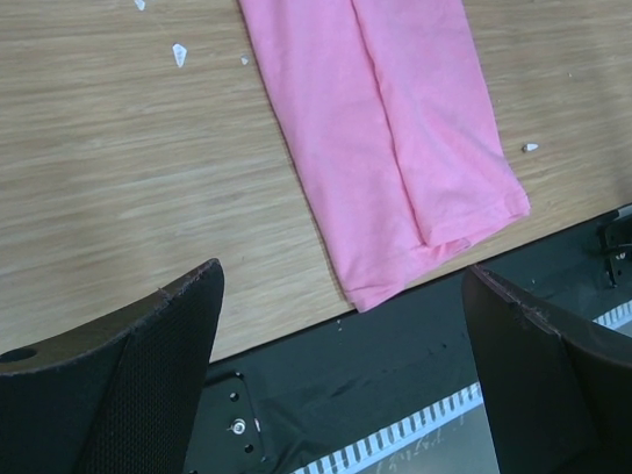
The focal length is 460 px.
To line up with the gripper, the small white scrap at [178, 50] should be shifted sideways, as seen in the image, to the right.
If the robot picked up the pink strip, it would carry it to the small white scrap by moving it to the left in the frame.
